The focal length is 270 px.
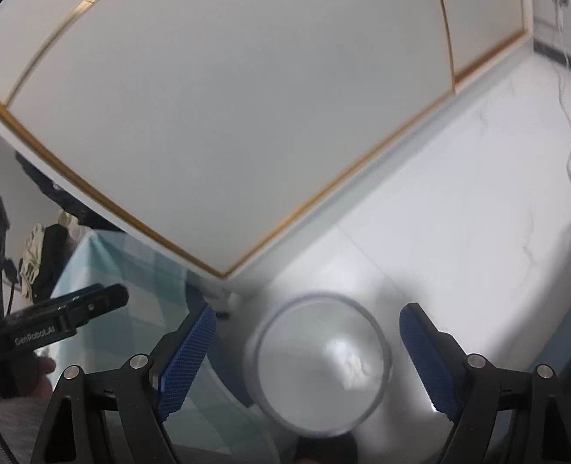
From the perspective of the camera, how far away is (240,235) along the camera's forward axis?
20.79 inches

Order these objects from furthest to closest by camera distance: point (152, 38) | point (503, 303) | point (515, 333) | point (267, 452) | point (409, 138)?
point (409, 138)
point (503, 303)
point (515, 333)
point (267, 452)
point (152, 38)

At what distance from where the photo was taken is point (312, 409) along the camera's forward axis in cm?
36.1

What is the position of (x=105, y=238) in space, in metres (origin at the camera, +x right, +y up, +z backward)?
(-0.325, -0.010, -0.398)

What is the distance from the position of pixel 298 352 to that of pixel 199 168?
347 millimetres

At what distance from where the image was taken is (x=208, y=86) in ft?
1.041

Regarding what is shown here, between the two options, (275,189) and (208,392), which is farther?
(275,189)

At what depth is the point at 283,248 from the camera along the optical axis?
599 millimetres

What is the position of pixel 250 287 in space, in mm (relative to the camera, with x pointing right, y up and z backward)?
(-85, -134, -631)

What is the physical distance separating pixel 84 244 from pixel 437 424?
2.301ft

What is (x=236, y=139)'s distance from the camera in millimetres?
395

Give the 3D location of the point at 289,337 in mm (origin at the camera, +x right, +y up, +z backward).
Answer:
(5, -167, -397)

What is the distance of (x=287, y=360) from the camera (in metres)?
0.405

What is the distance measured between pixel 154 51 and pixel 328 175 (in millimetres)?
401

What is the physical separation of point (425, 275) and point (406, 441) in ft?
1.120

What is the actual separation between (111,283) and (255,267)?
321 millimetres

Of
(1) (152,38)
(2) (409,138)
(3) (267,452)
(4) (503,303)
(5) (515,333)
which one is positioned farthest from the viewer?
(2) (409,138)

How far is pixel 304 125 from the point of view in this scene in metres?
0.433

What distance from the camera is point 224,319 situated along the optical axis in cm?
65.1

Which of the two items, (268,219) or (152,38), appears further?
(268,219)

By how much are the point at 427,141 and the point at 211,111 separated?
56.2 cm

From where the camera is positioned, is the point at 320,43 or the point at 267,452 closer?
the point at 267,452

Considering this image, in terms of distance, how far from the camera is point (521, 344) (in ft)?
1.020
